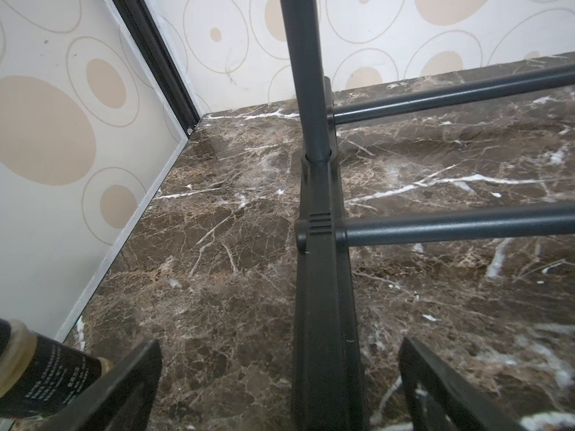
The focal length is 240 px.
Point (85, 53): more than 100 millimeters from the lens or not?

yes

What is the distance between point (428, 118) and point (199, 26), measured point to point, in millimetres?

356 millimeters

Check if point (199, 26) is closer to camera than point (428, 118).

no

Which sits closer to the camera, point (267, 97) or point (480, 182), in this frame?

point (480, 182)

Estimate how far from the lens point (548, 141) is. Use millimetres.

228 millimeters

what is distance between point (548, 141) and point (85, 53)
Use millimetres.

515 millimeters

Estimate how far from the lens point (34, 47) is. Use millimetres.

245 millimeters

Give me the direct distance from point (267, 97) to point (480, 182). Use millimetres.

348 millimeters

